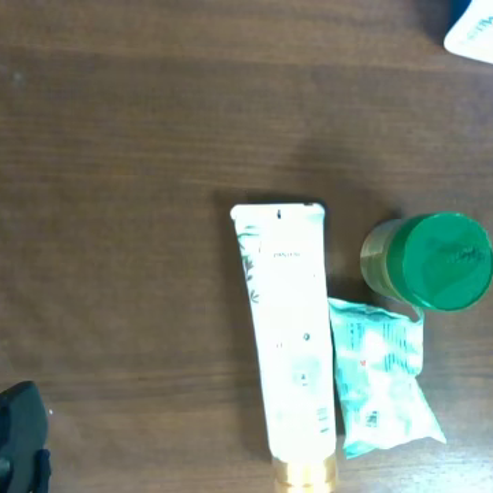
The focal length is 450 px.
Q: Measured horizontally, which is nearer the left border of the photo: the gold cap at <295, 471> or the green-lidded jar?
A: The gold cap.
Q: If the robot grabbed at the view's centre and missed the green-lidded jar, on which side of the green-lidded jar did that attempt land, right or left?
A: Left.
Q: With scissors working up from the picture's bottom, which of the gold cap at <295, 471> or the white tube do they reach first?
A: The gold cap.
